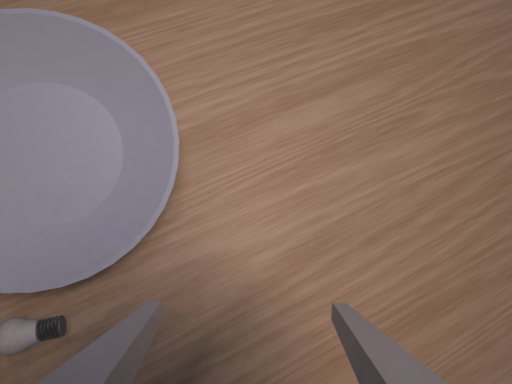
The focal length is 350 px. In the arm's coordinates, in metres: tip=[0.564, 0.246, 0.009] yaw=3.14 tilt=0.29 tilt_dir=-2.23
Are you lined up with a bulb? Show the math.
Bulb: at (29, 333)
Spot straight below the gripper: (220, 277)
Error right in the image: about -0.103 m
Error up in the image: about -0.025 m
Image right, in the arm's axes = (cos(yaw), sin(yaw)) = (cos(3.14), sin(3.14)) = (-1.000, 0.002)
Image up, in the arm's axes = (-sin(yaw), cos(yaw)) = (-0.002, -1.000)
Move = error right * image right + error up * image up = -0.103 * (-1.000, 0.002) + (-0.025) * (-0.002, -1.000) = (0.103, 0.025) m
Target = tip + move = (0.564, 0.246) + (0.103, 0.025) = (0.667, 0.271) m
Distance to move = sqrt(0.103^2 + 0.025^2) = 0.106 m
Lined up (within 0.02 m)? 0.106 >= 0.02, so no
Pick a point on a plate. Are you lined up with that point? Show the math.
Plate: at (76, 149)
Spot straight below the gripper: (220, 277)
Error right in the image: about -0.090 m
Error up in the image: about 0.079 m
Image right, in the arm's axes = (cos(yaw), sin(yaw)) = (cos(3.14), sin(3.14)) = (-1.000, 0.002)
Image up, in the arm's axes = (-sin(yaw), cos(yaw)) = (-0.002, -1.000)
Move = error right * image right + error up * image up = -0.090 * (-1.000, 0.002) + 0.079 * (-0.002, -1.000) = (0.090, -0.079) m
Target = tip + move = (0.564, 0.246) + (0.090, -0.079) = (0.654, 0.167) m
Distance to move = sqrt(0.090^2 + (-0.079)^2) = 0.120 m
Lined up (within 0.02 m)? 0.120 >= 0.02, so no
